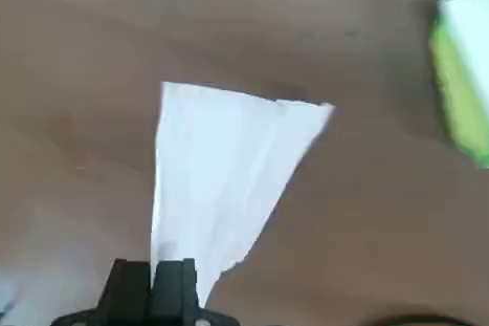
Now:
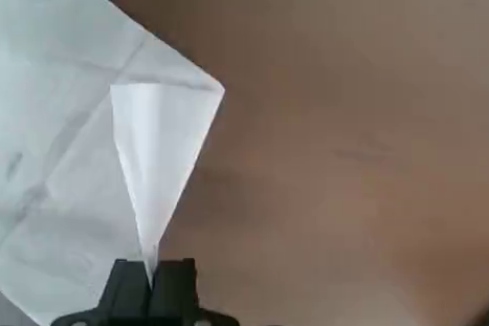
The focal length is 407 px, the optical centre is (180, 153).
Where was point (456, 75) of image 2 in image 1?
[297, 195]
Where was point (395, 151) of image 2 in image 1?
[273, 225]
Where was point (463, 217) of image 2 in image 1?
[316, 270]
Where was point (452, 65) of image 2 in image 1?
[295, 190]
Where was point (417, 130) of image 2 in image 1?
[282, 217]
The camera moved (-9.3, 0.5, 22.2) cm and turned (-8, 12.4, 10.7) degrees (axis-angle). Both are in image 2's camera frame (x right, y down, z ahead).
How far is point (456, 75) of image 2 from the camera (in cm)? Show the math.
Match in image 1: (297, 195)
Lens distortion: small
Corrected for the turn = (297, 195) rotated by (8, -12.4, -10.7) degrees = (206, 124)
Shift in x = 206 - 456 = -250 px
Pixels from centre = 206 - 180 = 26 px
Depth = (focal length × move right - pixels from centre × move ahead) / shift = (407 × (-9.3) - 26 × 22.2) / (-250) = (-3785.1 - 577.2) / (-250) = -4362.3 / (-250) = 17.4 cm
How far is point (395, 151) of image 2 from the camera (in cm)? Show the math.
Match in image 1: (273, 225)
Lens distortion: small
Corrected for the turn = (273, 225) rotated by (8, -12.4, -10.7) degrees = (189, 157)
Shift in x = 189 - 395 = -206 px
Pixels from centre = 189 - 180 = 9 px
Depth = (focal length × move right - pixels from centre × move ahead) / shift = (407 × (-9.3) - 9 × 22.2) / (-206) = (-3785.1 - 199.8) / (-206) = -3984.9 / (-206) = 19.3 cm
